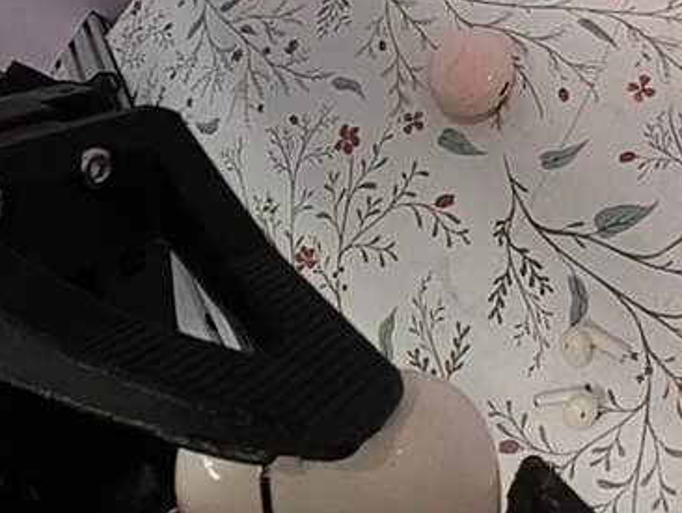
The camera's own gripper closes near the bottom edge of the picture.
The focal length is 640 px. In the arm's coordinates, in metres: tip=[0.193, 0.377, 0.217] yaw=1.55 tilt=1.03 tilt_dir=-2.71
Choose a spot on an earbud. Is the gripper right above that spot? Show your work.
Earbud: pixel (578, 400)
Spot straight below the gripper: (334, 493)
Error right in the picture ≈ -0.012 m, after correcting for the viewing angle (in raw pixels, the point is right of the landing spot)
Error up in the picture ≈ 0.021 m
Picture right, in the arm's axes = (cos(yaw), sin(yaw)) = (cos(1.55), sin(1.55)) = (0.021, 1.000)
Picture up, in the arm's axes = (-sin(yaw), cos(yaw)) = (-1.000, 0.021)
Move = error right × picture right + error up × picture up = -0.012 × (0.021, 1.000) + 0.021 × (-1.000, 0.021) = (-0.021, -0.012) m
New position = tip + move = (0.193, 0.377) + (-0.021, -0.012) = (0.172, 0.365) m
Distance to move = √((-0.021)² + (-0.012)²) = 0.024 m
Lined up (within 0.02 m)? 0.024 ≥ 0.02, so no
